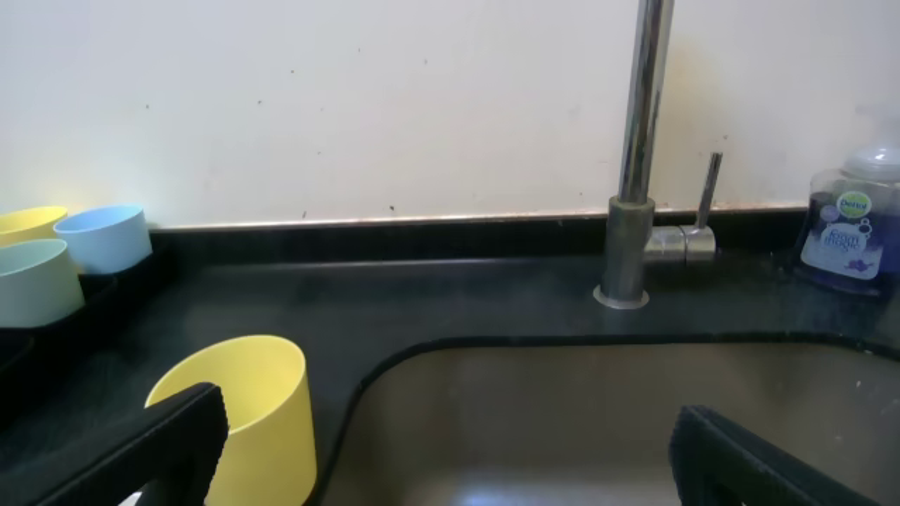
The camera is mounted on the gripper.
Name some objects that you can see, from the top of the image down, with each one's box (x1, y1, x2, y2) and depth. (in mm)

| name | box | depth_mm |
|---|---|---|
| metal faucet | [593, 0, 721, 309] | 387 |
| soap bottle | [793, 107, 900, 297] | 405 |
| light blue cup | [53, 205, 152, 274] | 443 |
| pale green cup | [0, 239, 84, 327] | 370 |
| black tray | [0, 246, 176, 427] | 338 |
| yellow cup | [146, 336, 316, 506] | 218 |
| sink | [321, 343, 900, 506] | 341 |

